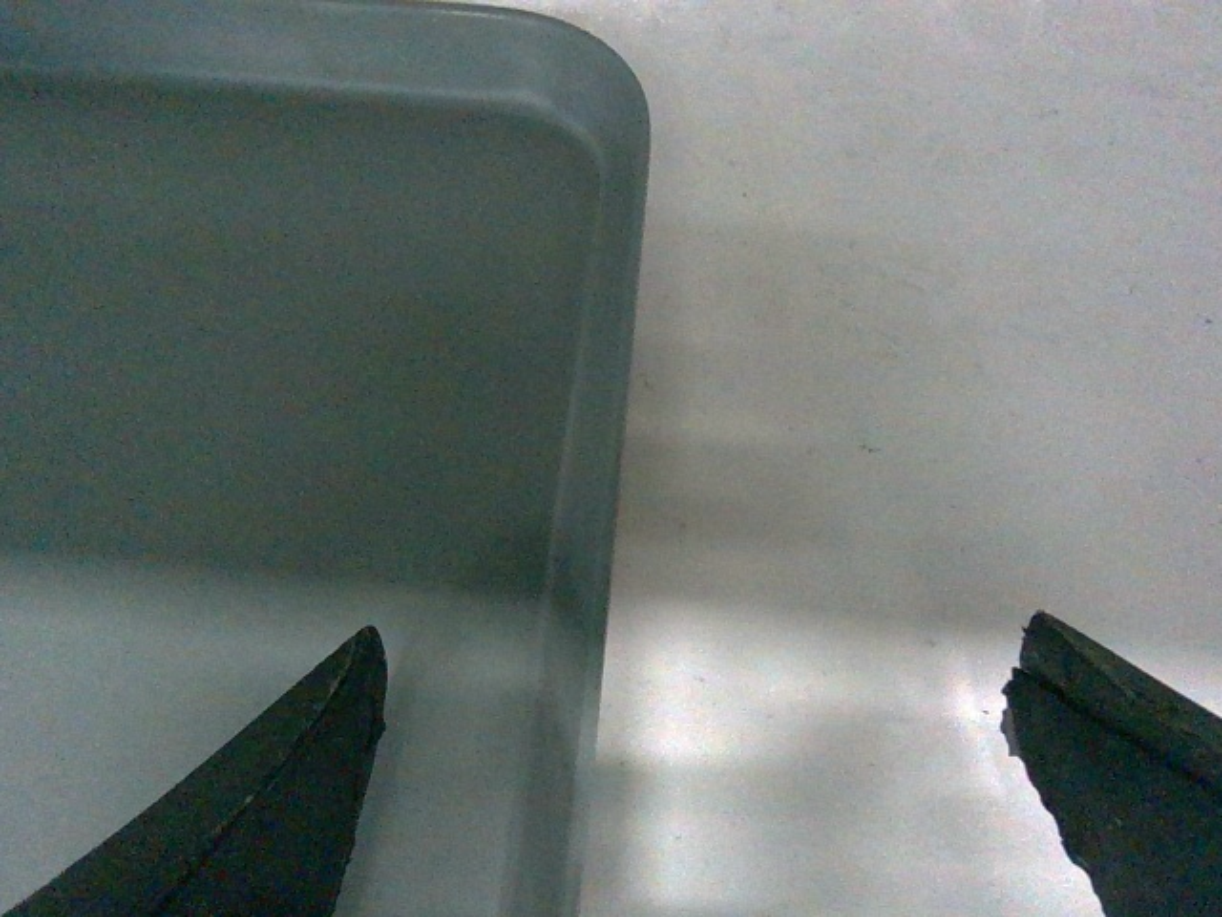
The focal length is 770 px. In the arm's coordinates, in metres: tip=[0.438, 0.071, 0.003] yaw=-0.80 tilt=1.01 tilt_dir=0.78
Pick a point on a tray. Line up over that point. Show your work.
Tray: at (319, 243)
Spot straight below the gripper: (687, 664)
Error right in the image ≈ -0.070 m
Error up in the image ≈ 0.080 m
Image right, in the arm's axes = (cos(yaw), sin(yaw)) = (cos(-0.80), sin(-0.80)) = (0.697, -0.717)
Image up, in the arm's axes = (-sin(yaw), cos(yaw)) = (0.717, 0.697)
Move = error right × image right + error up × image up = -0.070 × (0.697, -0.717) + 0.080 × (0.717, 0.697) = (0.009, 0.106) m
New position = tip + move = (0.438, 0.071) + (0.009, 0.106) = (0.447, 0.177) m
Distance to move = √(0.009² + 0.106²) = 0.106 m
Already lined up (within 0.02 m)? 0.106 ≥ 0.02, so no
